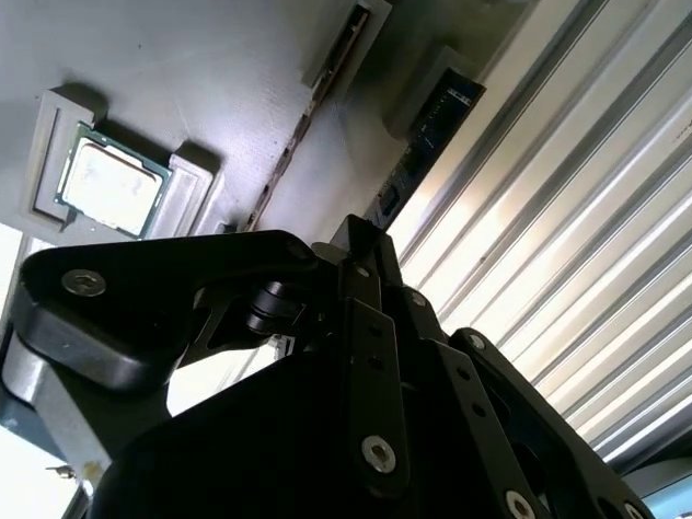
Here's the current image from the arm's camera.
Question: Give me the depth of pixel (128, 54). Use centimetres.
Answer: Pixel (128, 54) sits about 15.8 cm away.

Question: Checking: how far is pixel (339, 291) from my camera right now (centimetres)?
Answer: Depth: 10.4 cm.

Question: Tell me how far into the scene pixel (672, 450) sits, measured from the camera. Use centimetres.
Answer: It's roughly 29.2 cm from the lens.

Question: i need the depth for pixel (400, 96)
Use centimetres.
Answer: The depth is 16.9 cm.

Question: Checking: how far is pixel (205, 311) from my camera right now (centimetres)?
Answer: About 9.2 cm.

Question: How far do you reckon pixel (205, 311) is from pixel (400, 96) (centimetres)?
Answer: roughly 11.9 cm

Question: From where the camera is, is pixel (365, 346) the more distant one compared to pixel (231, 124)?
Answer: No.

